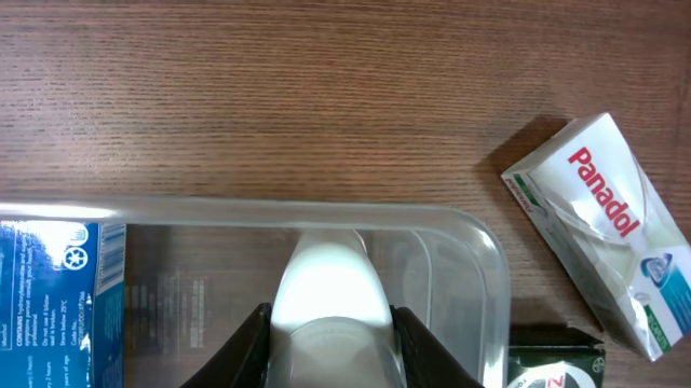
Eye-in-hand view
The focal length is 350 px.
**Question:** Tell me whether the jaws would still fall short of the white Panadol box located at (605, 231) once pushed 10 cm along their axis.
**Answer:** No.

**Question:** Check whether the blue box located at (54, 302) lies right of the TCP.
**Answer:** No.

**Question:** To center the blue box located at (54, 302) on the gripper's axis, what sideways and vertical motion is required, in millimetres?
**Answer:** Left 112 mm, down 24 mm.

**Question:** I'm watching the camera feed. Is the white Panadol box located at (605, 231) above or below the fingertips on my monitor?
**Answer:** Above.

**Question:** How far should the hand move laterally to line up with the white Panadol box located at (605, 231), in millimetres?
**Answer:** Right 125 mm.

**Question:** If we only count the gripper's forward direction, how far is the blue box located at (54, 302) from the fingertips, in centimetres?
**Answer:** 3.2 cm.

